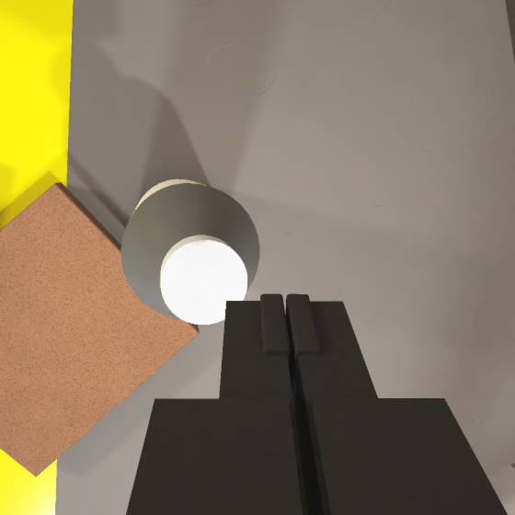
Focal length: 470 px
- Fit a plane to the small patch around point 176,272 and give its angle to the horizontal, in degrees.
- 0 deg
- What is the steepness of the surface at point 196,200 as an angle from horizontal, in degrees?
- 64 deg
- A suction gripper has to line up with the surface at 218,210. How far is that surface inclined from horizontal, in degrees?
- 64 deg
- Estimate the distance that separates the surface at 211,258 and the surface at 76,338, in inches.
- 8 inches
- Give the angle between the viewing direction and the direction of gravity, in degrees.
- 16 deg
